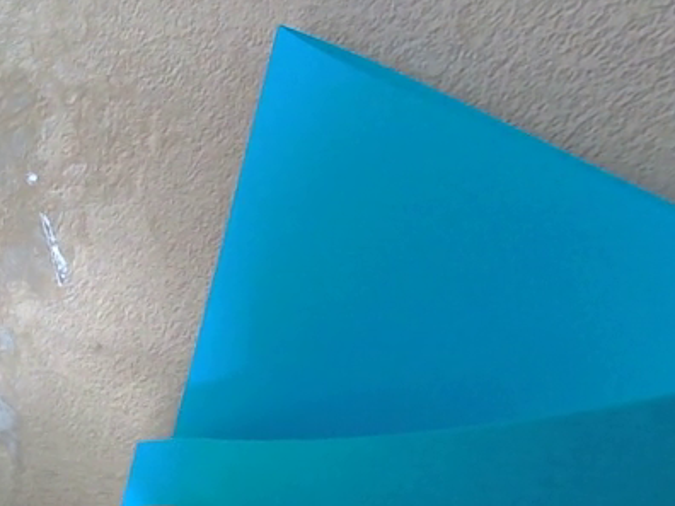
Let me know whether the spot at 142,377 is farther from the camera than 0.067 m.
Yep
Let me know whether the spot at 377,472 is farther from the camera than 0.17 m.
Nope
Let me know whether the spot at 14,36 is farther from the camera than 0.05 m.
Yep
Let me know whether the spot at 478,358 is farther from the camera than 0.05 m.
Yep
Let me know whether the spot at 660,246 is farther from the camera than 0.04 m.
Yep
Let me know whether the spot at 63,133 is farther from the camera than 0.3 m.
Nope
